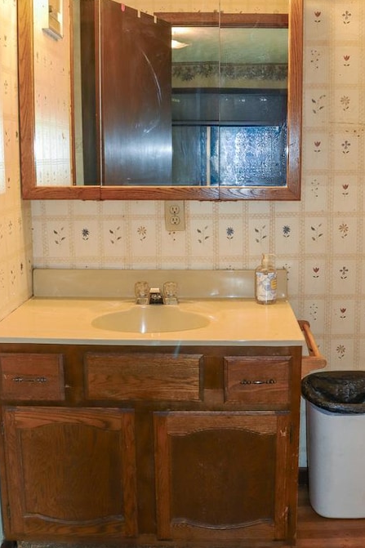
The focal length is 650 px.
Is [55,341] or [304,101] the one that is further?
[304,101]

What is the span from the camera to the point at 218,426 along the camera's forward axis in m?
1.98

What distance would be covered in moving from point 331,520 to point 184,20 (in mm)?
1828

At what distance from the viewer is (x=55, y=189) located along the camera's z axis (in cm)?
229

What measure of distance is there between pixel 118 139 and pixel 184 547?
1.37 m

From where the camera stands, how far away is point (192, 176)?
7.40ft

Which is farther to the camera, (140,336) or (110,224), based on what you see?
(110,224)

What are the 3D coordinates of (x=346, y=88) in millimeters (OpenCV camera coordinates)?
(590, -667, 2292)

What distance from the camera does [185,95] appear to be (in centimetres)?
222

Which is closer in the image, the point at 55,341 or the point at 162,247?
the point at 55,341

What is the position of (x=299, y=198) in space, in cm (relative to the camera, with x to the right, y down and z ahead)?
(40, -26, 223)

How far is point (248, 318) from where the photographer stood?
2.14 m

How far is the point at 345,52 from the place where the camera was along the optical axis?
2.27m

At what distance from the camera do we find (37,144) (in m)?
2.27

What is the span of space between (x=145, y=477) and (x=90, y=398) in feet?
0.98

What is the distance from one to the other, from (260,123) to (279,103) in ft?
0.32

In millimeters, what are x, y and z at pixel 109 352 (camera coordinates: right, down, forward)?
(-218, 233, 1968)

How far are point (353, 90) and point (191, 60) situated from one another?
0.60 metres

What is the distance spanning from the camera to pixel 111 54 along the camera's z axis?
223 cm

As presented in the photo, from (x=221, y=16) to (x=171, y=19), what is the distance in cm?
17

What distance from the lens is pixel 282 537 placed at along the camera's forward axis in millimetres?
2054
